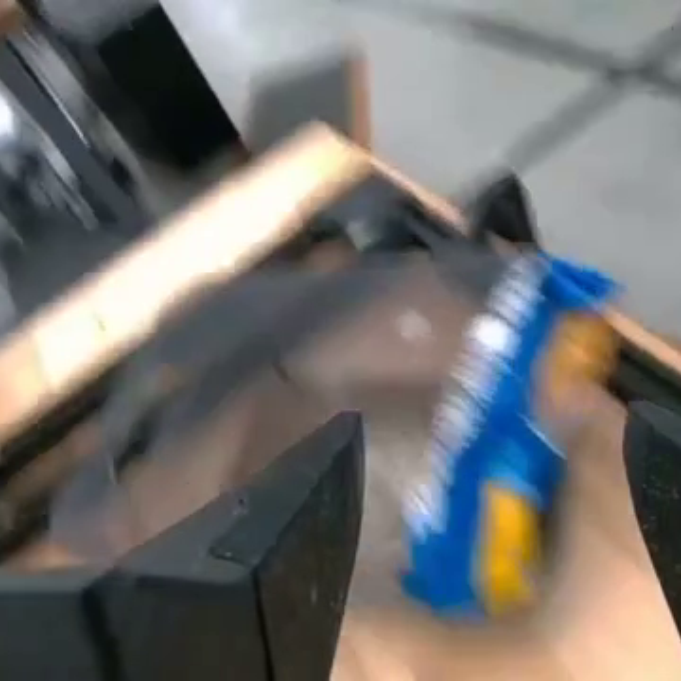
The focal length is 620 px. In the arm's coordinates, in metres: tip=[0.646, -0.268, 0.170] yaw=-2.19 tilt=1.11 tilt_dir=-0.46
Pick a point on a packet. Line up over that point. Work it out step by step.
Packet: pixel (485, 481)
Going straight down, the gripper lands at: (589, 675)
Error right in the picture ≈ -0.013 m
Error up in the picture ≈ 0.023 m
Picture right, in the arm's axes = (cos(yaw), sin(yaw)) = (cos(-2.19), sin(-2.19)) = (-0.580, -0.814)
Picture up, in the arm's axes = (-sin(yaw), cos(yaw)) = (0.814, -0.580)
Move = error right * picture right + error up * picture up = -0.013 * (-0.580, -0.814) + 0.023 * (0.814, -0.580) = (0.026, -0.003) m
New position = tip + move = (0.646, -0.268) + (0.026, -0.003) = (0.672, -0.271) m
Length of the move = sqrt(0.026^2 + (-0.003)^2) = 0.026 m
Already lined up (within 0.02 m)? 0.026 >= 0.02, so no
